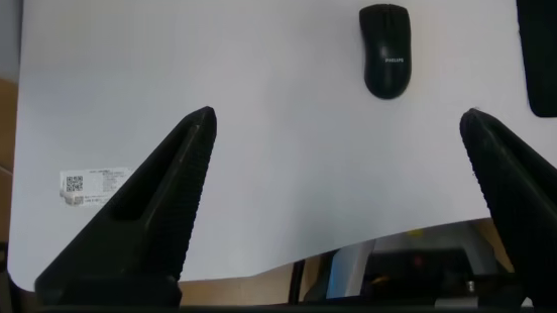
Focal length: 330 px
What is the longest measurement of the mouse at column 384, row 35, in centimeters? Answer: 11.0
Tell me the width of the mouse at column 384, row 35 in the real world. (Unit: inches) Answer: 2.0
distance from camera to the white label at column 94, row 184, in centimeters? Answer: 34.9
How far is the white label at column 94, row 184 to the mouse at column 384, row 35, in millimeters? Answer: 357
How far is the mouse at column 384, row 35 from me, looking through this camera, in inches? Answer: 14.3
